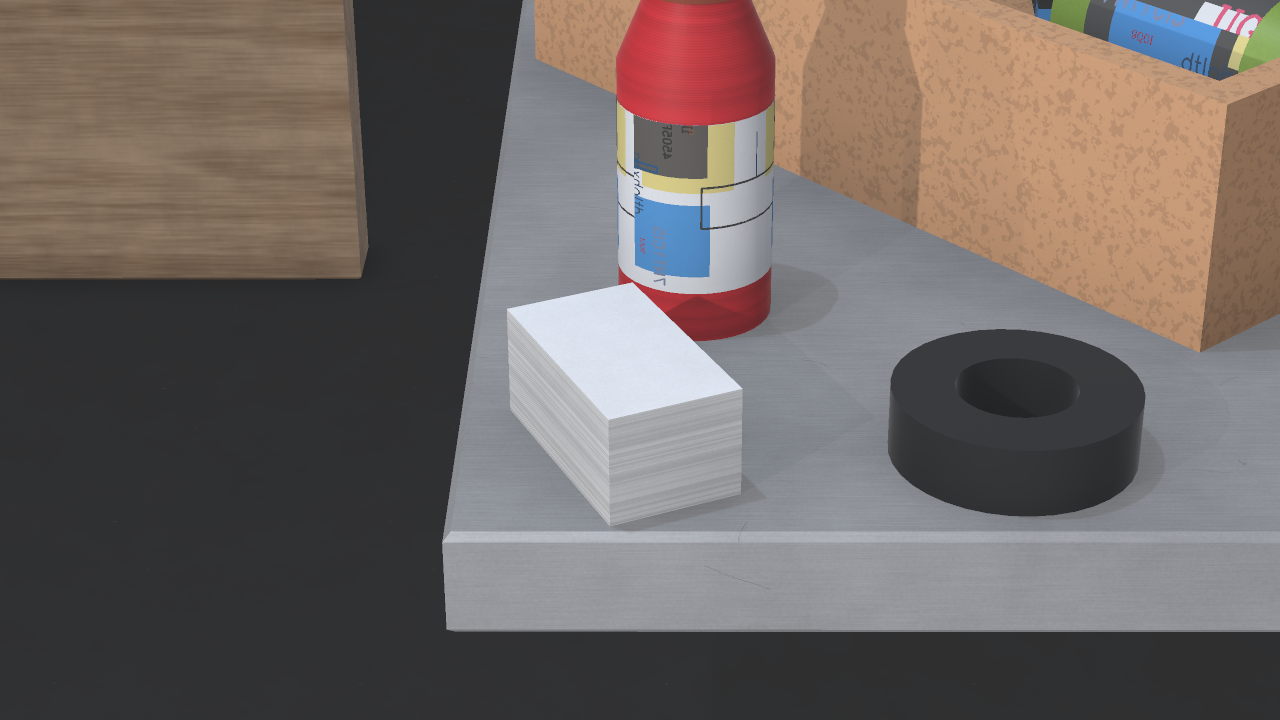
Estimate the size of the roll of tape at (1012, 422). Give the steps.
True size ≈ 6.3 cm
Edges: (889, 413), (1141, 432)
Size in pixels = √((1141 − 889)² + (432 − 413)²) = 253 px
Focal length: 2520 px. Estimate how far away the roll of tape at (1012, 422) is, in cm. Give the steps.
Distance = focal length × true size / size in pixels = 2520 × 6.3 / 253 = 62.8 cm
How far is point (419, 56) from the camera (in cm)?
319.6
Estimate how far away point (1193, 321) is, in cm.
70.7
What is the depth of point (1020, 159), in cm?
73.9
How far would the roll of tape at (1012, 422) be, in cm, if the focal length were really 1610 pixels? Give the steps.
Distance = focal length × true size / size in pixels = 1610 × 6.3 / 253 = 40.1 cm
